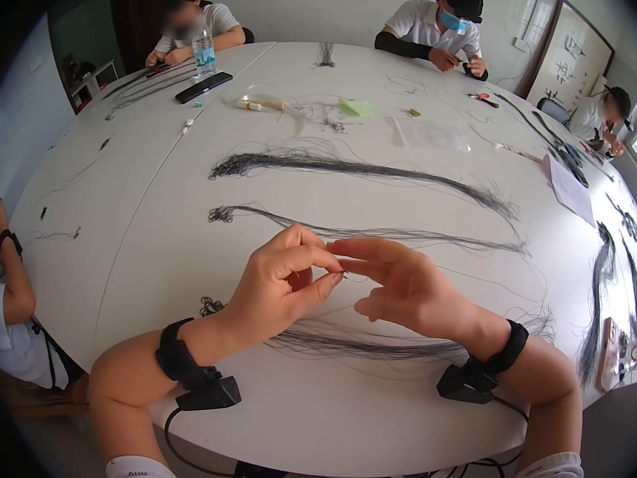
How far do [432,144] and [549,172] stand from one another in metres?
0.372

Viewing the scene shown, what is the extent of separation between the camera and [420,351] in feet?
0.780

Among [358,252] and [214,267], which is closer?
[358,252]

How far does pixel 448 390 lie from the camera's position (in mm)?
176

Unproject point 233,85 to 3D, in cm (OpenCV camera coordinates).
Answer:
(-23.9, -41.0, 53.4)

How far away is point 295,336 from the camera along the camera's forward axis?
9.80 inches

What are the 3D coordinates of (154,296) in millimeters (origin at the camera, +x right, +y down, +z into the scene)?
(-217, 74, 260)

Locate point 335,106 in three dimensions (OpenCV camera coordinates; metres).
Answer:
(0.030, -0.269, 0.443)

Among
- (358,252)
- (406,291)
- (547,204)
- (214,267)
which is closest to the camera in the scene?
(406,291)

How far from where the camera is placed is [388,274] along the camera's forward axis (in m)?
0.227

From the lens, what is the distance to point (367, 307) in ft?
0.652

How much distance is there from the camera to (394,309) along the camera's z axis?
18.2 cm

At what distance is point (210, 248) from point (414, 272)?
0.247m

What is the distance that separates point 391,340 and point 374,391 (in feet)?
0.198

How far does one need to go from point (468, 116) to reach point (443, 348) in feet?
1.824

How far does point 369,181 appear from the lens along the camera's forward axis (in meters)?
0.347

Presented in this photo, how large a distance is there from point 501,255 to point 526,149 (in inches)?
17.12

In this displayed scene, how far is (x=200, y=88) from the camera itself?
0.543 meters

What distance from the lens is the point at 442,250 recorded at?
0.297 meters

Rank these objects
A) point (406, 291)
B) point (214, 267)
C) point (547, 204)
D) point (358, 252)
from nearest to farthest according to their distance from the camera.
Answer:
point (406, 291) → point (358, 252) → point (214, 267) → point (547, 204)

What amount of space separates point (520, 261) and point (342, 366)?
0.316m

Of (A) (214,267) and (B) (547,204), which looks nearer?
(A) (214,267)
